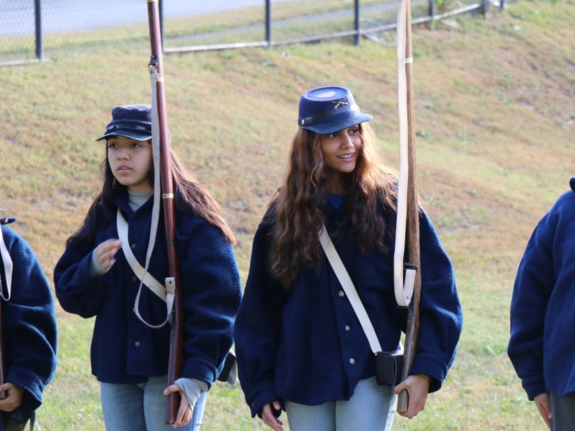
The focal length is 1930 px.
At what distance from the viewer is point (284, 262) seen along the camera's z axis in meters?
7.16

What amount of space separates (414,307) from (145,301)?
127 cm

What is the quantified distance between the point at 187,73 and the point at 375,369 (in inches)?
905

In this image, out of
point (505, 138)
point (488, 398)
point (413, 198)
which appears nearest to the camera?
point (413, 198)

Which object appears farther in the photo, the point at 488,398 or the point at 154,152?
the point at 488,398

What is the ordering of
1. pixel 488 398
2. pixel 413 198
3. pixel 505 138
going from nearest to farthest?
pixel 413 198
pixel 488 398
pixel 505 138

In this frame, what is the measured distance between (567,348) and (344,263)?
882 mm

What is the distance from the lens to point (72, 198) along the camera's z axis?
2088cm

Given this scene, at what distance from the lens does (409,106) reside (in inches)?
283

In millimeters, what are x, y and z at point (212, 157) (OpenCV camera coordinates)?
(-934, -720, 24012)

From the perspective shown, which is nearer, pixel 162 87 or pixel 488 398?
pixel 162 87

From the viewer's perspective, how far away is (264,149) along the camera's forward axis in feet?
82.8

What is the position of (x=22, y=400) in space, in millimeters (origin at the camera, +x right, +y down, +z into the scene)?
(-1080, 754, 7893)

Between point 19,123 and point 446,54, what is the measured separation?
17.2 meters

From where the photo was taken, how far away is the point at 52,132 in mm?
22816

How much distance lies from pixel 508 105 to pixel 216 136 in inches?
478

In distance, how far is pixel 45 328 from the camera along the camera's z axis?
8.10 meters

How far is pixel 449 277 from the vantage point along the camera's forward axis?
23.7 ft

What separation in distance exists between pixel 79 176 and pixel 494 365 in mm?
7841

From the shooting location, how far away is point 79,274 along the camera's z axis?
25.3 feet

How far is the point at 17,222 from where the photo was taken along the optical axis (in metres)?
19.7

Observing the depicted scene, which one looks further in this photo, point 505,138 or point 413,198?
point 505,138

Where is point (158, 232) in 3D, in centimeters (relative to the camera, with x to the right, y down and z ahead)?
(-52, 7, 784)
